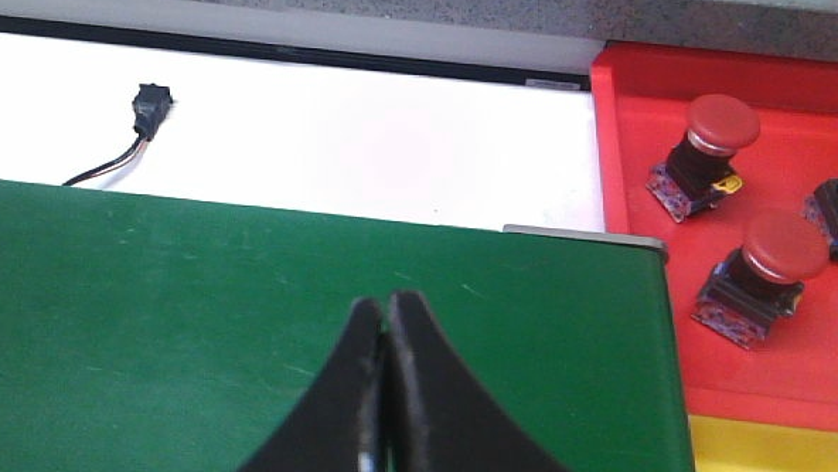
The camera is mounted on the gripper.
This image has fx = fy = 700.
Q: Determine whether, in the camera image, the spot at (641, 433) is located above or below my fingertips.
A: below
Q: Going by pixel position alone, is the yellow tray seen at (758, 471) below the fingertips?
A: yes
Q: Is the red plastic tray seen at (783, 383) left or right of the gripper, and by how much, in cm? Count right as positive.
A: 20.3
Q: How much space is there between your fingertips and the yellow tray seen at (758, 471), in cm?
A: 30.4
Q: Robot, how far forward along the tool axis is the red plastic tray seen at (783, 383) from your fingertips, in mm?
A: 202
